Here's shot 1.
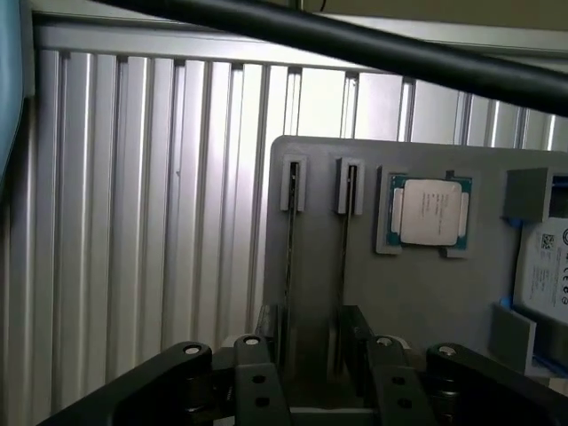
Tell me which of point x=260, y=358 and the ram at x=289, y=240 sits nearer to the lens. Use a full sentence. Comparing point x=260, y=358 with the ram at x=289, y=240, the nearer to the camera is point x=260, y=358.
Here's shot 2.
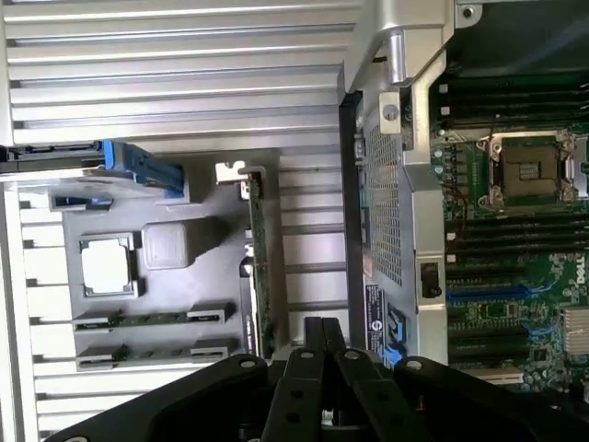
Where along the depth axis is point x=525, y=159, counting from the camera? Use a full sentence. Point x=525, y=159 is at a depth of 34.7 cm.
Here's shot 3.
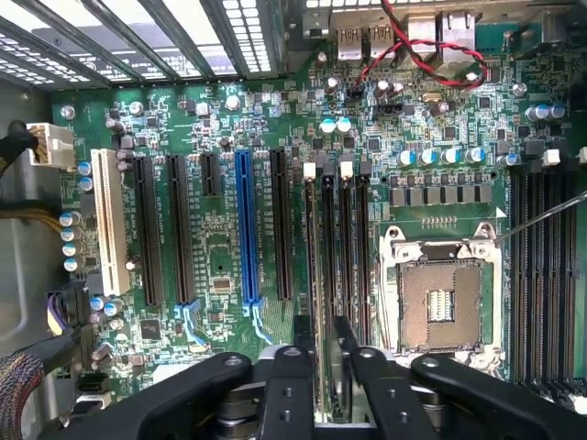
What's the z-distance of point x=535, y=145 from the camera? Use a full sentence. The depth of point x=535, y=145 is 21.2 cm.
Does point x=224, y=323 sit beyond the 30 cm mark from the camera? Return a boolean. false
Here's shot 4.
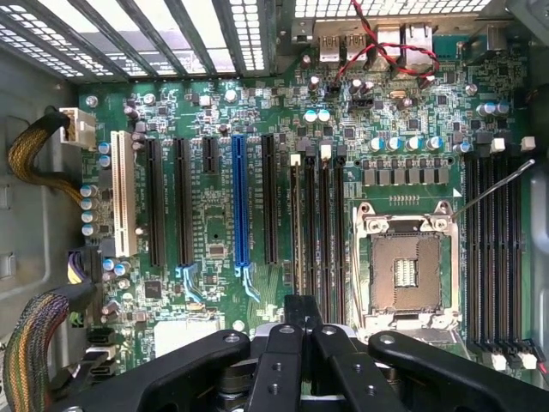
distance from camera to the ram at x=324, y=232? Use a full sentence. From the lens, the ram at x=324, y=232 is about 23.8 cm away.
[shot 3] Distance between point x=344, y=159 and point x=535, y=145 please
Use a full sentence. The distance of point x=344, y=159 from point x=535, y=145 is about 11.3 cm.
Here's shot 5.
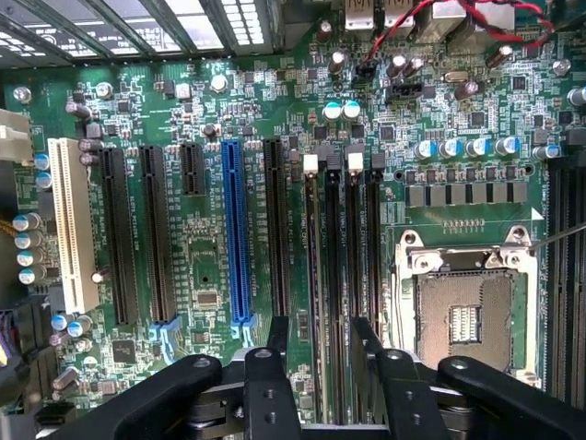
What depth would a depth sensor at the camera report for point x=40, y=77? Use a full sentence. The picture puts point x=40, y=77 at a depth of 18.2 cm.
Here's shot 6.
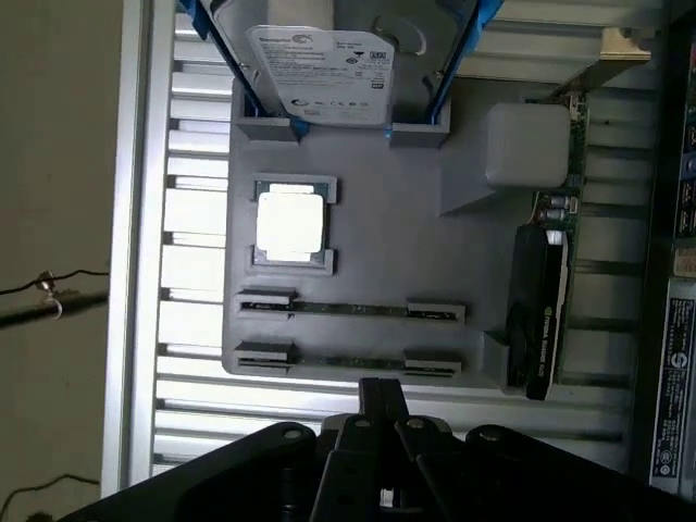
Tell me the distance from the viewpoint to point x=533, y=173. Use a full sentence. The z-distance from the camera to point x=533, y=173 is 14.8 cm.
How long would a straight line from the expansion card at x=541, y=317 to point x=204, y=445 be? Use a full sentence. The 3D distance between the expansion card at x=541, y=317 and point x=204, y=445 comes to 24.2 cm.
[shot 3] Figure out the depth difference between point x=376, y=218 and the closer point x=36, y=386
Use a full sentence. From the viewpoint, point x=376, y=218 is farther than point x=36, y=386 by approximately 6.3 cm.
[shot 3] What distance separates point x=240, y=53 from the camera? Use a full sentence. The camera is separated from point x=240, y=53 by 17.4 cm.
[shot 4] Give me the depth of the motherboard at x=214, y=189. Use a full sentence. From where the picture was taken, the motherboard at x=214, y=189 is about 24.3 cm away.
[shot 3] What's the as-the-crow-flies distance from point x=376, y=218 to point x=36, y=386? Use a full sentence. In the real scene, point x=376, y=218 and point x=36, y=386 are separated by 19.1 cm, point to point.
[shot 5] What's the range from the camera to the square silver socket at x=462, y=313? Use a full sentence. The camera is separated from the square silver socket at x=462, y=313 by 18.9 cm.
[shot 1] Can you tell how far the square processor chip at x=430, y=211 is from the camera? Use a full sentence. The picture puts the square processor chip at x=430, y=211 at a depth of 22.5 cm.
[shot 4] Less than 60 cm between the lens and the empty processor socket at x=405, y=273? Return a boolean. true
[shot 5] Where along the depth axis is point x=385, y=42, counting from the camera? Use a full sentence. The depth of point x=385, y=42 is 17.9 cm.
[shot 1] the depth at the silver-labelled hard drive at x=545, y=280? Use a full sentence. The range from the camera to the silver-labelled hard drive at x=545, y=280 is 20.8 cm.
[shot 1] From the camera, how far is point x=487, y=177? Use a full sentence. From where the picture was taken, point x=487, y=177 is about 23.6 cm away.
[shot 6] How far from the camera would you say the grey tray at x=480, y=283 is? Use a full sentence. The grey tray at x=480, y=283 appears at a camera distance of 28.5 cm.
